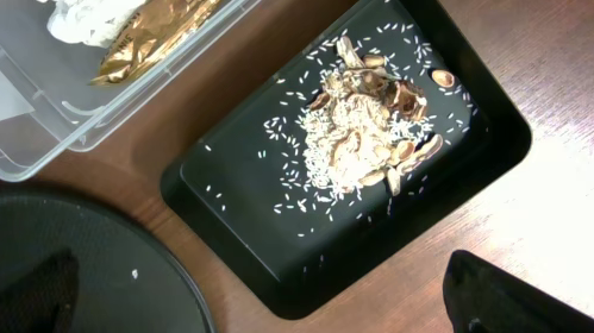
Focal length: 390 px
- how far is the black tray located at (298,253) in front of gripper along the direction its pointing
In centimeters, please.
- around 22.4 cm
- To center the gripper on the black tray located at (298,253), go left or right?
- right
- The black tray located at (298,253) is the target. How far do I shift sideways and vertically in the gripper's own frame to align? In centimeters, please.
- 3.8 cm right; 20.2 cm down
